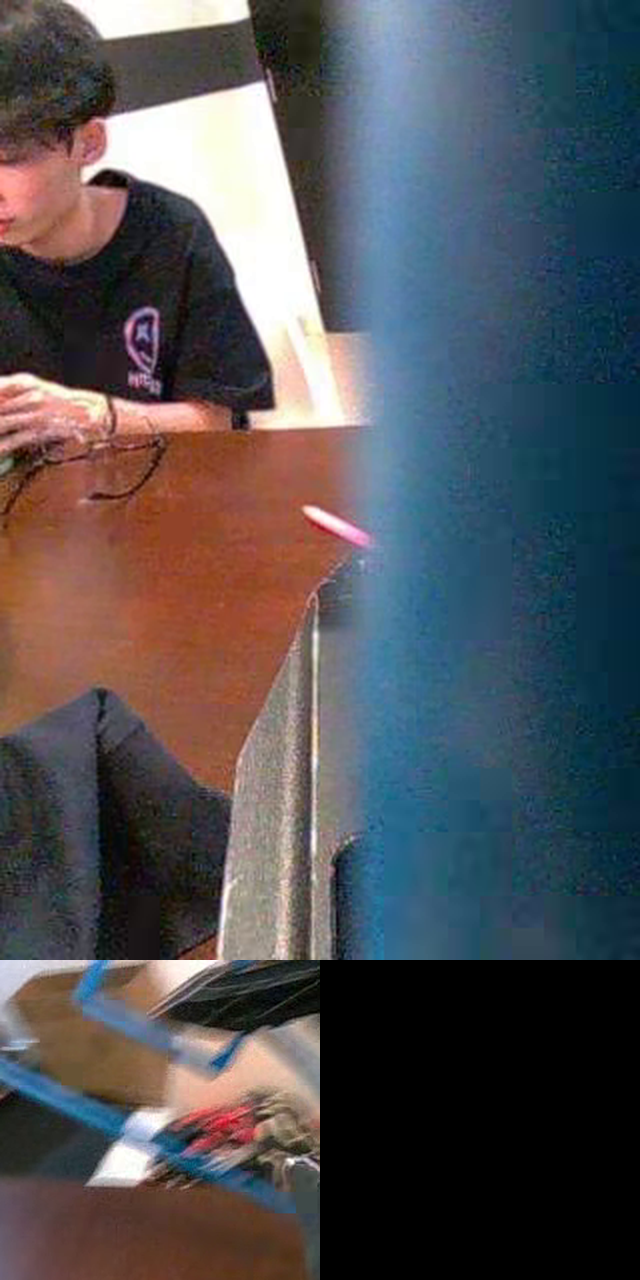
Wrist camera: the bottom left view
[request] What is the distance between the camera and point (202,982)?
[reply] Approx. 24.9 cm
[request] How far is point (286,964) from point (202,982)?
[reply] Approx. 3.6 cm
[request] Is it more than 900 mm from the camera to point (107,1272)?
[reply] Nope
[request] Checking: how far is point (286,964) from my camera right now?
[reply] Approx. 24.2 cm
